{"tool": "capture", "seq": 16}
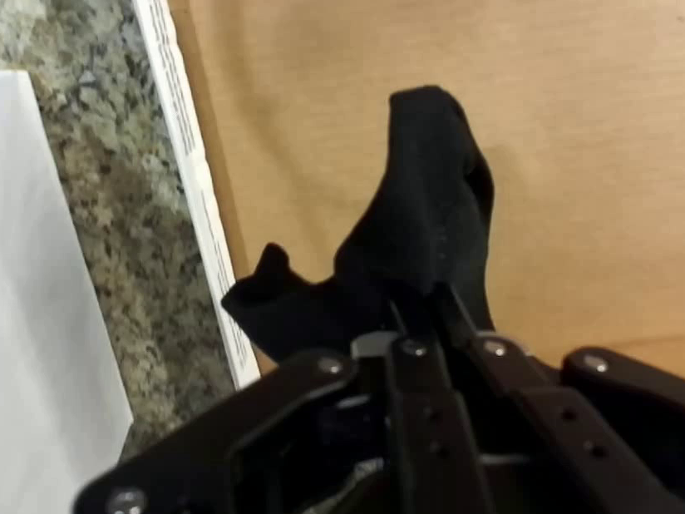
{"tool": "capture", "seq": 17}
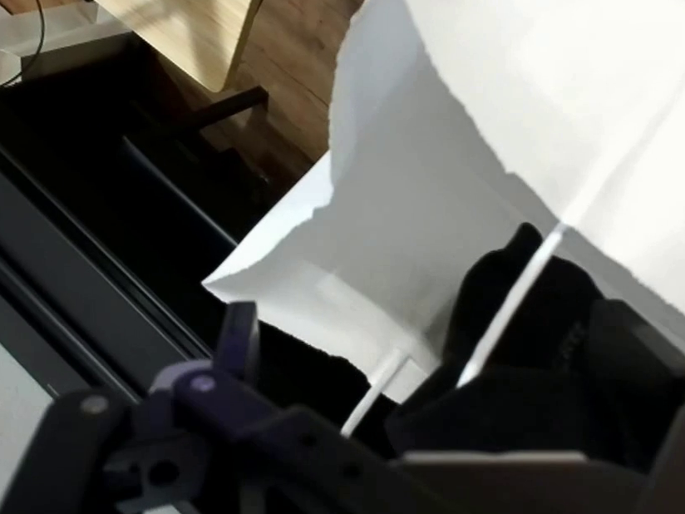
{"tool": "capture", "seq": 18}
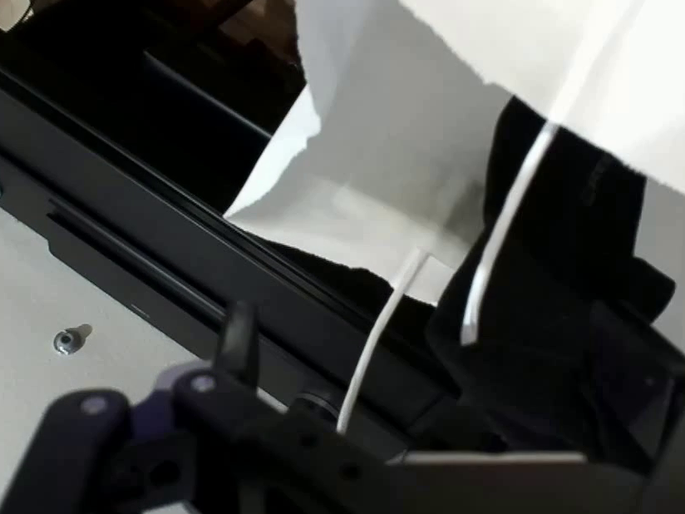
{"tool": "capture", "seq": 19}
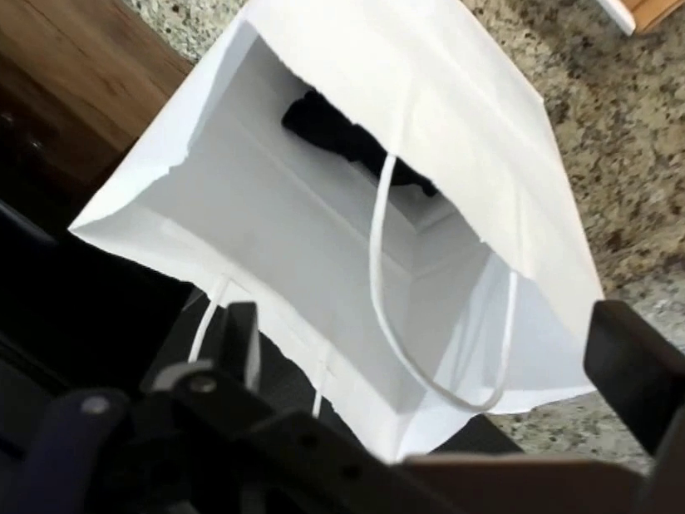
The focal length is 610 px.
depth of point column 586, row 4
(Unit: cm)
51.2 cm
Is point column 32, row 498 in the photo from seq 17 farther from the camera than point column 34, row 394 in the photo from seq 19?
no
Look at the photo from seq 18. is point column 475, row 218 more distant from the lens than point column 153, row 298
no
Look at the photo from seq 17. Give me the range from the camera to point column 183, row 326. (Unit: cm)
119.5 cm
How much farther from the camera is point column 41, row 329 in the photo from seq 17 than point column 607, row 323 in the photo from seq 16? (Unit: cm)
106.1 cm
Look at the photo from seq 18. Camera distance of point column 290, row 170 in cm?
23.7 cm
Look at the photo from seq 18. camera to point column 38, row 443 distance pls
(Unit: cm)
9.5 cm
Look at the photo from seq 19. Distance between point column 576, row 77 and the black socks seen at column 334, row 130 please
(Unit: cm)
21.7 cm
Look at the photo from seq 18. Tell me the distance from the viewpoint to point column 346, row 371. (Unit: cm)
128.3 cm
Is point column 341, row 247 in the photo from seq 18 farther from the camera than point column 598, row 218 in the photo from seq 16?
no
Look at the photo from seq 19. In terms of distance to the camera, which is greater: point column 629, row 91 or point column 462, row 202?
point column 629, row 91
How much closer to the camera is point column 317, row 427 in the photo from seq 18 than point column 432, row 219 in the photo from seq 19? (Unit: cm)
46.3 cm
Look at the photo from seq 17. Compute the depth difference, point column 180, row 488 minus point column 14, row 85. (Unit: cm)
-167.3 cm
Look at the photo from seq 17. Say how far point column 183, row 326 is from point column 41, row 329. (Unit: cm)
49.1 cm
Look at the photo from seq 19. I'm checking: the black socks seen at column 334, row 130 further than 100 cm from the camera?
no
